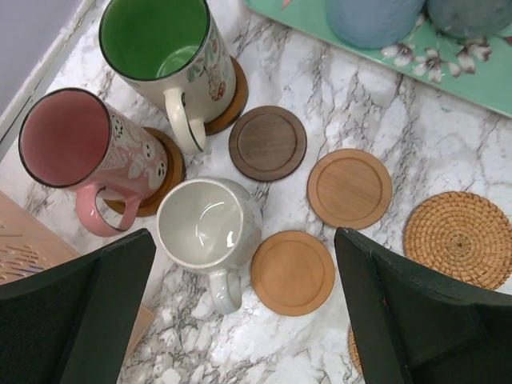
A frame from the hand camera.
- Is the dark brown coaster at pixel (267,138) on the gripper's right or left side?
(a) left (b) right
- b
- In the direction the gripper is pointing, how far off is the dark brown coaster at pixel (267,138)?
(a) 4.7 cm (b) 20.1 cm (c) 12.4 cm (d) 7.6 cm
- b
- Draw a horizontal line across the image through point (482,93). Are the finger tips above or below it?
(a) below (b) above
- a
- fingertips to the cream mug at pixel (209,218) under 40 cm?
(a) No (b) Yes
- b
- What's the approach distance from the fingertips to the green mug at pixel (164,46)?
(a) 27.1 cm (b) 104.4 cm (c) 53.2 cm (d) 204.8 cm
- a
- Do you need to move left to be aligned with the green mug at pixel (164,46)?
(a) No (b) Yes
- b
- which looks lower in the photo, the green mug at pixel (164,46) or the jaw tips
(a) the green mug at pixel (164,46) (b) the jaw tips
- b
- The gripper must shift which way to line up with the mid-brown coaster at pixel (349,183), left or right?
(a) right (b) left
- a
